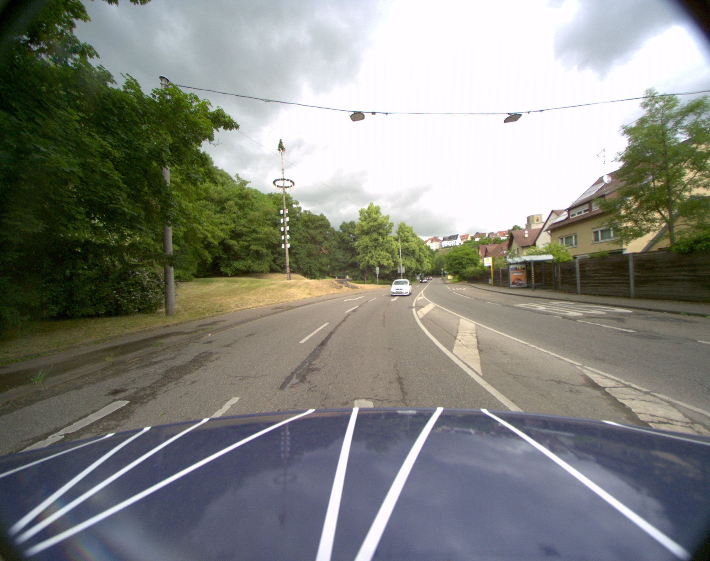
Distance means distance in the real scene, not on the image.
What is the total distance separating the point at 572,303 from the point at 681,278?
352 cm

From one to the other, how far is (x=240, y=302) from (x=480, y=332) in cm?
1341

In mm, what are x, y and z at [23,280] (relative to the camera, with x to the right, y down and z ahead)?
(-7768, -53, 5812)

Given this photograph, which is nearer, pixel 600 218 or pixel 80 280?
pixel 80 280

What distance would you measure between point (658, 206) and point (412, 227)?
60296mm

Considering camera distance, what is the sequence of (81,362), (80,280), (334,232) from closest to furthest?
(81,362)
(80,280)
(334,232)

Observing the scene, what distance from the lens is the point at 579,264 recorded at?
14203 millimetres

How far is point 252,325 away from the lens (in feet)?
32.6

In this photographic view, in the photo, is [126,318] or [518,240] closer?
[126,318]

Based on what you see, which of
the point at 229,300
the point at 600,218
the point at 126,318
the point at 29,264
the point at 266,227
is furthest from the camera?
the point at 266,227

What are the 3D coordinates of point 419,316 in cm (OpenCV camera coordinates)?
(272, 143, 1078)

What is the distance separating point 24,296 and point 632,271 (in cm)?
2204

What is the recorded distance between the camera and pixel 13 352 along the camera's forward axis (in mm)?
6113

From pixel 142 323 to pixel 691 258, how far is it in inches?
805

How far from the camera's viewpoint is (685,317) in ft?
25.5

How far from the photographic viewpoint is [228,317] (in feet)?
37.3

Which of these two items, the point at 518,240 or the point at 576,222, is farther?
the point at 518,240

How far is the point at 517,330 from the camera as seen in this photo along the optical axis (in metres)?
7.59

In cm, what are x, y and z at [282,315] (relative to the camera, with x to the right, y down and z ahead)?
(-372, 159, 1247)

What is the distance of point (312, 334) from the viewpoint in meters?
7.86

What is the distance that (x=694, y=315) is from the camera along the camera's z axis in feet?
25.4

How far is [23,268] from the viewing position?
588cm

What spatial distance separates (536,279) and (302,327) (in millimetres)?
20884
